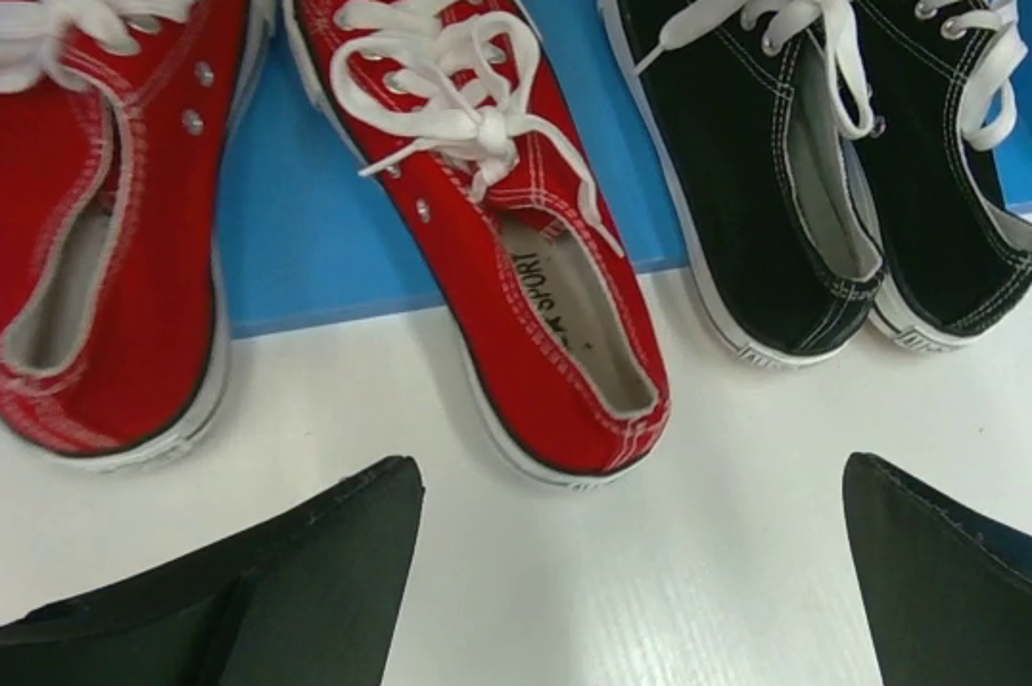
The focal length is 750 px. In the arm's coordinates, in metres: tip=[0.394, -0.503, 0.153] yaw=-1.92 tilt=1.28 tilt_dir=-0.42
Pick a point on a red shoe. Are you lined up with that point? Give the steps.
Red shoe: at (415, 46)
Spot straight below the gripper: (544, 571)
Gap right in the picture ≈ -0.059 m
Gap up in the picture ≈ 0.154 m
Picture right, in the arm's axes = (cos(yaw), sin(yaw)) = (cos(-1.92), sin(-1.92)) = (-0.342, -0.940)
Picture up, in the arm's axes = (-sin(yaw), cos(yaw)) = (0.940, -0.342)
Move = gap right * picture right + gap up * picture up = -0.059 * (-0.342, -0.940) + 0.154 * (0.940, -0.342) = (0.165, 0.003) m
Goal = tip + move = (0.394, -0.503) + (0.165, 0.003) = (0.559, -0.500) m
Length of the move = sqrt(0.165^2 + 0.003^2) = 0.165 m
Lined up (within 0.02 m)? 0.165 >= 0.02, so no
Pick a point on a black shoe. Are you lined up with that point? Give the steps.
Black shoe: at (743, 117)
Spot straight below the gripper: (544, 571)
Gap right in the picture ≈ 0.054 m
Gap up in the picture ≈ 0.148 m
Picture right, in the arm's axes = (cos(yaw), sin(yaw)) = (cos(-1.92), sin(-1.92)) = (-0.342, -0.940)
Picture up, in the arm's axes = (-sin(yaw), cos(yaw)) = (0.940, -0.342)
Move = gap right * picture right + gap up * picture up = 0.054 * (-0.342, -0.940) + 0.148 * (0.940, -0.342) = (0.121, -0.101) m
Goal = tip + move = (0.394, -0.503) + (0.121, -0.101) = (0.515, -0.604) m
Length of the move = sqrt(0.121^2 + (-0.101)^2) = 0.158 m
Lined up (within 0.02 m)? 0.158 >= 0.02, so no
